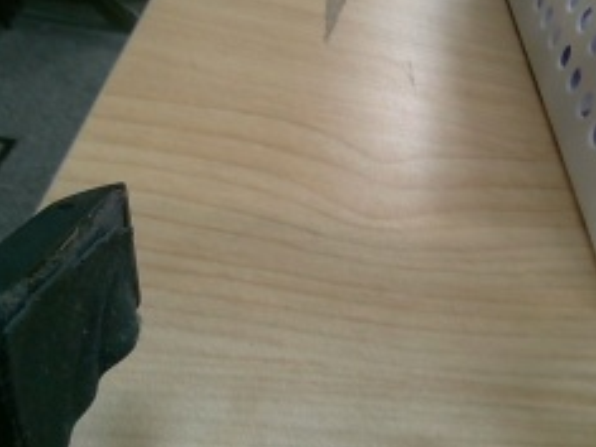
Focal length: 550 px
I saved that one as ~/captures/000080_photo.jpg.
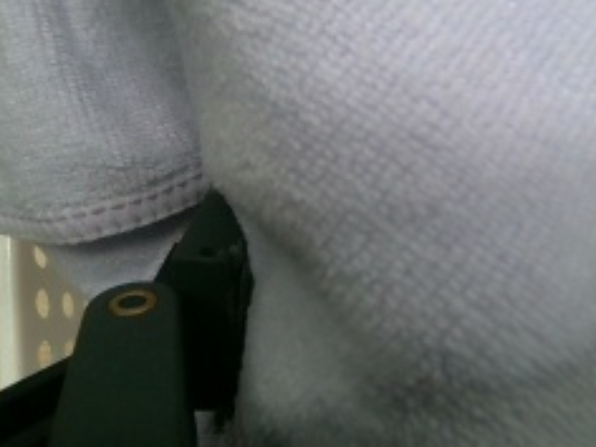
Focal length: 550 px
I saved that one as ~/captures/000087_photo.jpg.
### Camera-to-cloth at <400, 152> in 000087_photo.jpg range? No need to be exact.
63mm

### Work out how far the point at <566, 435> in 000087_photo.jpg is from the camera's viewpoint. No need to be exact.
64mm

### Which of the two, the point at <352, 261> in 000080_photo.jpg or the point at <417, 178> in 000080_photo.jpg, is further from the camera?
the point at <417, 178> in 000080_photo.jpg

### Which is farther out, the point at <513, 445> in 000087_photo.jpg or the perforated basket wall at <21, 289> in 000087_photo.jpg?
the perforated basket wall at <21, 289> in 000087_photo.jpg

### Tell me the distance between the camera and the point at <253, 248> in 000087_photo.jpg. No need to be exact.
82mm

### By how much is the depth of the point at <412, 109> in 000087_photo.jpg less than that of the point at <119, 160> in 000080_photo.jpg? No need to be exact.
111mm

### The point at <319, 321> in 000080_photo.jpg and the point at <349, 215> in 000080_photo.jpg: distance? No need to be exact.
39mm

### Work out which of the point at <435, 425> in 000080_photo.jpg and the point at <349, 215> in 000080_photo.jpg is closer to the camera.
the point at <435, 425> in 000080_photo.jpg

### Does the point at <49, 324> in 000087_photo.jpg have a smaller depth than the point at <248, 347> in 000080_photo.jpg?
no

